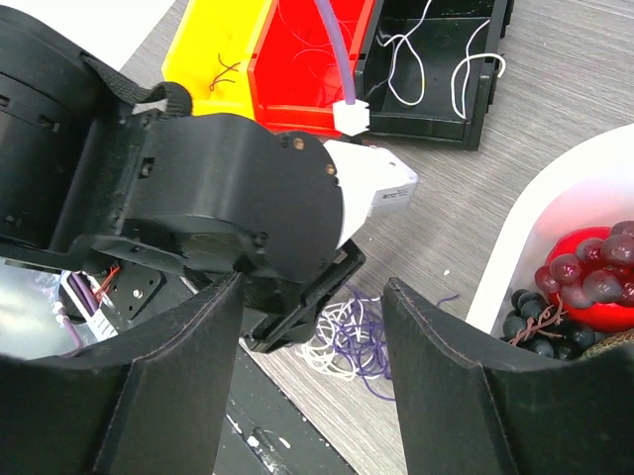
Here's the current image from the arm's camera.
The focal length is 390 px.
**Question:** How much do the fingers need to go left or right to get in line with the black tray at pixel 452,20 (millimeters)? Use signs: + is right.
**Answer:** +148

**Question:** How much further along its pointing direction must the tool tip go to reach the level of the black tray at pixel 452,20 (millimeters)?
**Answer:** 372

